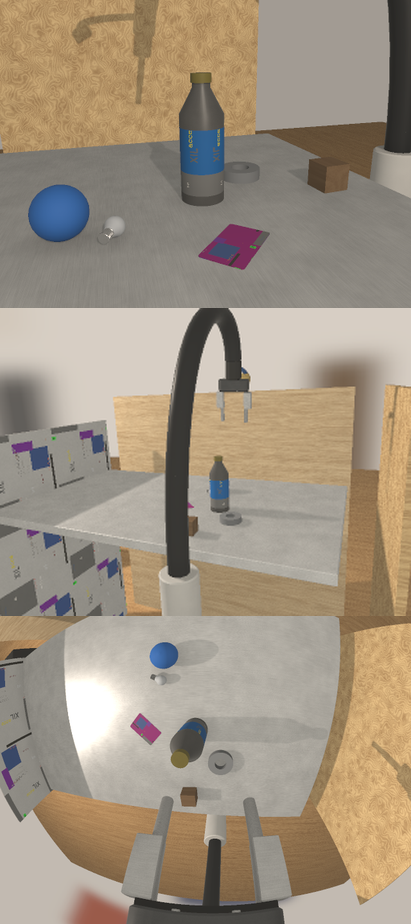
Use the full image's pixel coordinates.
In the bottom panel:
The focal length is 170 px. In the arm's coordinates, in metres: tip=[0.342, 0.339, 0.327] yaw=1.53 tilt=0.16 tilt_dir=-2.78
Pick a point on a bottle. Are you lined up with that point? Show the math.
Bottle: pixel (188, 742)
Going straight down, the gripper lands at: (216, 725)
Error right in the picture ≈ -0.046 m
Error up in the picture ≈ 0.004 m
Picture right, in the arm's axes = (cos(yaw), sin(yaw)) = (cos(1.53), sin(1.53)) = (0.041, 0.999)
Picture up, in the arm's axes = (-sin(yaw), cos(yaw)) = (-0.999, 0.041)
Move = error right × picture right + error up × picture up = -0.046 × (0.041, 0.999) + 0.004 × (-0.999, 0.041) = (-0.006, -0.046) m
Goal = tip + move = (0.342, 0.339) + (-0.006, -0.046) = (0.336, 0.293) m
Distance to move = √((-0.006)² + (-0.046)²) = 0.046 m
Lined up (within 0.02 m)? 0.046 ≥ 0.02, so no
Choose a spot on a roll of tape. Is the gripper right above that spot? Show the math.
Roll of tape: pixel (218, 768)
Going straight down, the gripper lands at: (216, 725)
Error right in the picture ≈ 0.008 m
Error up in the picture ≈ -0.119 m
Picture right, in the arm's axes = (cos(yaw), sin(yaw)) = (cos(1.53), sin(1.53)) = (0.041, 0.999)
Picture up, in the arm's axes = (-sin(yaw), cos(yaw)) = (-0.999, 0.041)
Move = error right × picture right + error up × picture up = 0.008 × (0.041, 0.999) + (-0.119) × (-0.999, 0.041) = (0.119, 0.003) m
Goal = tip + move = (0.342, 0.339) + (0.119, 0.003) = (0.461, 0.342) m
Distance to move = √(0.119² + 0.003²) = 0.119 m
Lined up (within 0.02 m)? 0.119 ≥ 0.02, so no
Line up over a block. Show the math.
Block: pixel (189, 796)
Going straight down, the gripper lands at: (216, 725)
Error right in the picture ≈ -0.074 m
Error up in the picture ≈ -0.203 m
Picture right, in the arm's axes = (cos(yaw), sin(yaw)) = (cos(1.53), sin(1.53)) = (0.041, 0.999)
Picture up, in the arm's axes = (-sin(yaw), cos(yaw)) = (-0.999, 0.041)
Move = error right × picture right + error up × picture up = -0.074 × (0.041, 0.999) + (-0.203) × (-0.999, 0.041) = (0.200, -0.082) m
Goal = tip + move = (0.342, 0.339) + (0.200, -0.082) = (0.542, 0.257) m
Distance to move = √(0.200² + (-0.082)²) = 0.216 m
Lined up before moving (within 0.02 m)? 0.216 ≥ 0.02, so no
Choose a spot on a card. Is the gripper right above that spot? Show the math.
Card: pixel (145, 729)
Going straight down, the gripper lands at: (216, 725)
Error right in the picture ≈ -0.200 m
Error up in the picture ≈ -0.012 m
Picture right, in the arm's axes = (cos(yaw), sin(yaw)) = (cos(1.53), sin(1.53)) = (0.041, 0.999)
Picture up, in the arm's axes = (-sin(yaw), cos(yaw)) = (-0.999, 0.041)
Move = error right × picture right + error up × picture up = -0.200 × (0.041, 0.999) + (-0.012) × (-0.999, 0.041) = (0.004, -0.200) m
Goal = tip + move = (0.342, 0.339) + (0.004, -0.200) = (0.346, 0.139) m
Distance to move = √(0.004² + (-0.200)²) = 0.200 m
Lined up (within 0.02 m)? 0.200 ≥ 0.02, so no
